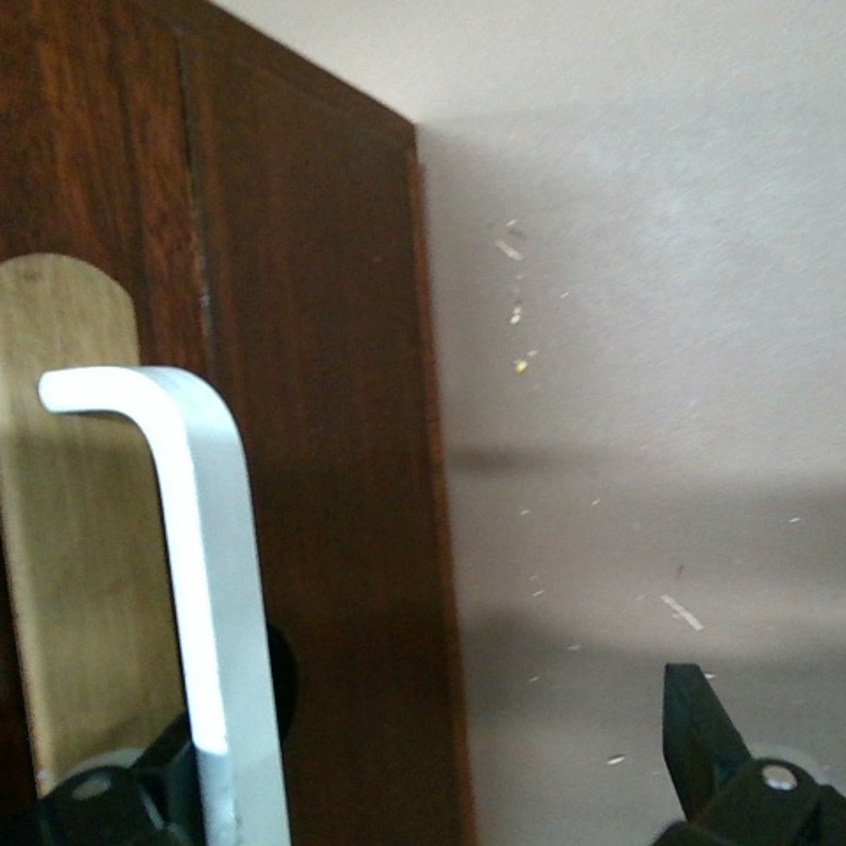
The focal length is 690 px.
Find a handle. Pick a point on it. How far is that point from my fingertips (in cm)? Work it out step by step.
Where the fingertips would meet: pixel (464, 688), depth ≈ 16.4 cm
Handle: pixel (187, 423), depth ≈ 10.9 cm
Ahead = object depth - fingertip depth = 10.9 - 16.4 = -5.5 cm
Right of the fingertips ≈ -4.1 cm
Down from the fingertips ≈ -6.3 cm
Straight-line distance = √(ahead² + right² + down²) = √((-5.5)² + (-4.1)² + (-6.3)²) = 9.3 cm
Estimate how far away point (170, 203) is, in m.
0.151
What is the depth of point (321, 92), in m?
0.203
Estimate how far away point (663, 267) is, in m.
0.225
